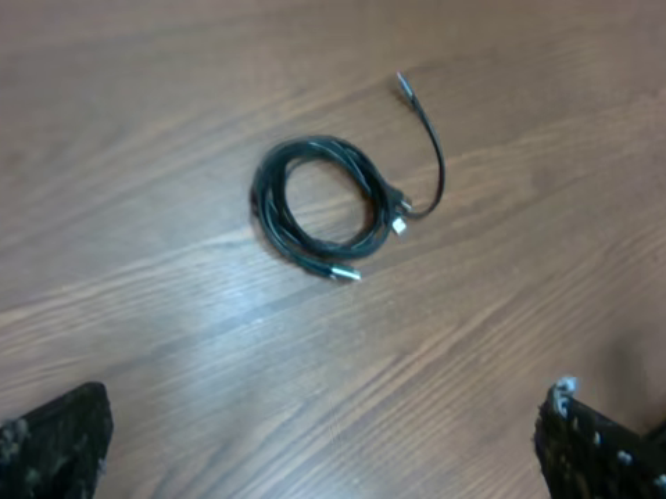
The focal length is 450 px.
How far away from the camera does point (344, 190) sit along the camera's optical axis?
17.80 inches

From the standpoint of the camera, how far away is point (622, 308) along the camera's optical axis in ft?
1.754

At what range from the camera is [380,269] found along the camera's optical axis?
0.446 m

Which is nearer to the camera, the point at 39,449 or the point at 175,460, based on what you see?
the point at 39,449

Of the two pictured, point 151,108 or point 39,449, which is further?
point 151,108

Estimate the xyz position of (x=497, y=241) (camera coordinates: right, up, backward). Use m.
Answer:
(0.181, 0.008, -0.498)

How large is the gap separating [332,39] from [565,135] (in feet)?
1.037

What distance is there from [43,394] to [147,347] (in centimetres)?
7.9

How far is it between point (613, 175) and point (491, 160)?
0.189 meters

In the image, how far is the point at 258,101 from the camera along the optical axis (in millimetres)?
444

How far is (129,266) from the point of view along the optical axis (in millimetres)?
373

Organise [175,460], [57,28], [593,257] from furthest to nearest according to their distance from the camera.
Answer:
[593,257] > [57,28] > [175,460]

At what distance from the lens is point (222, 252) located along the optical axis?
15.76 inches

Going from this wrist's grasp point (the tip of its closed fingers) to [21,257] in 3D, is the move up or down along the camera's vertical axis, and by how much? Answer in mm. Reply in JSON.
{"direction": "up", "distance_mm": 28}

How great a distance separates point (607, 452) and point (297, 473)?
1.156ft

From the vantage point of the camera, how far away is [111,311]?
1.186ft

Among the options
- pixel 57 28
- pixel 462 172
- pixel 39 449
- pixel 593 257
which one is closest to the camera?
pixel 39 449

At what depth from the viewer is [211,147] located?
0.418m

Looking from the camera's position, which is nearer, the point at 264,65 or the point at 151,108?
the point at 151,108

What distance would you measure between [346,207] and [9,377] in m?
0.312

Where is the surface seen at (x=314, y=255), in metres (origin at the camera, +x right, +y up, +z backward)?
(-0.017, -0.006, -0.418)

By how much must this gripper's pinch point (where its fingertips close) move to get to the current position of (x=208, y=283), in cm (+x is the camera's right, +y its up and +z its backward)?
(-10.6, 0.4, -29.5)

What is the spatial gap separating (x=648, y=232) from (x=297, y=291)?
0.472m

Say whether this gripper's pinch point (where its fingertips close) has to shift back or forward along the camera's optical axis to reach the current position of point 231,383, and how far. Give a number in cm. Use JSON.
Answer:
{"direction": "forward", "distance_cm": 28.3}

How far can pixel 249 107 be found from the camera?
0.439m

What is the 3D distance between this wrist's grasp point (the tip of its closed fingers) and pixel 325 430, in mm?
324

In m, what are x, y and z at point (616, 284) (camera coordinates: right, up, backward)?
(0.341, -0.043, -0.541)
